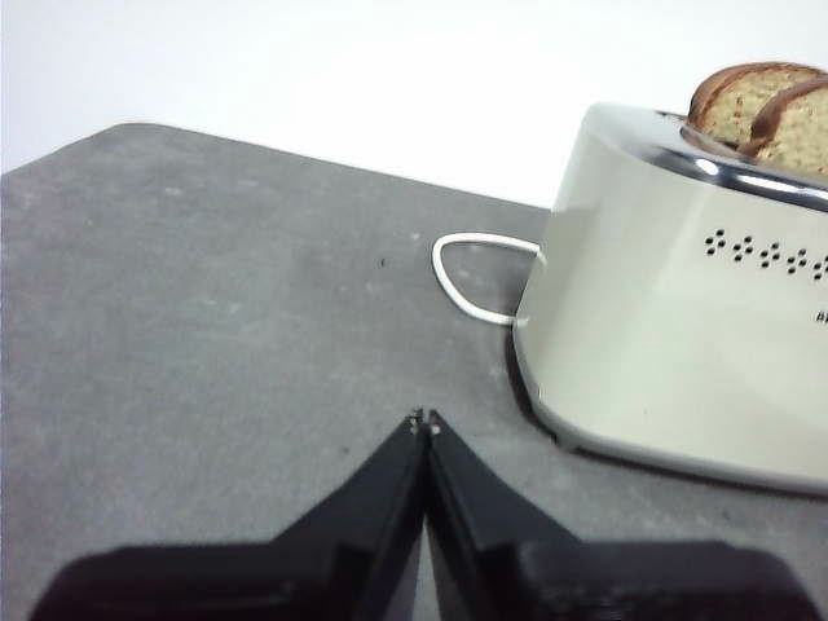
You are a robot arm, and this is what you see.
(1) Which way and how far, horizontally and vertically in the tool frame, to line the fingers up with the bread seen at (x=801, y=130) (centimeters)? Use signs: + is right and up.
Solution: [22.2, 5.0]
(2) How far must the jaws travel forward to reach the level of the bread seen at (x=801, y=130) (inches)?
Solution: 9.7
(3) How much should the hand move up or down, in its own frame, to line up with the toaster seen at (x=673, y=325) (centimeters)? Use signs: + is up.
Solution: -3.9
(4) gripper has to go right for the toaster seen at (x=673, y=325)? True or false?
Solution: true
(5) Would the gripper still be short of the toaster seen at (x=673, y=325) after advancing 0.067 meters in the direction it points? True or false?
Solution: true
